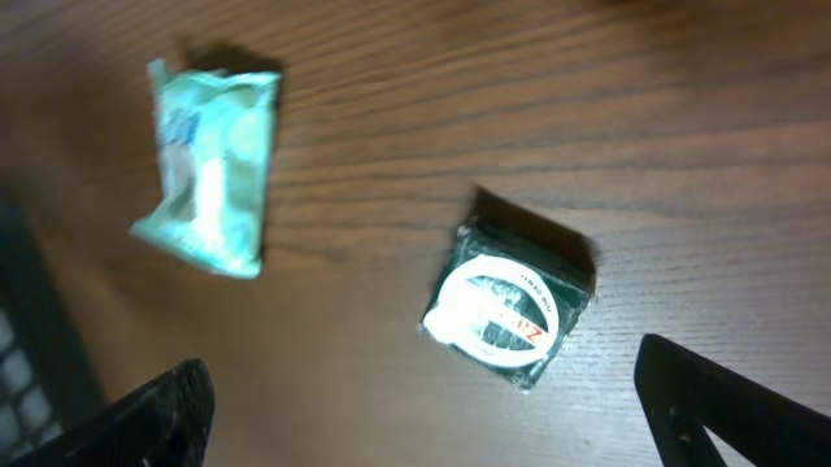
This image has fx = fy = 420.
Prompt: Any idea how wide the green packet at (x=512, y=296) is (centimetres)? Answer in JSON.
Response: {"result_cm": 6.0}

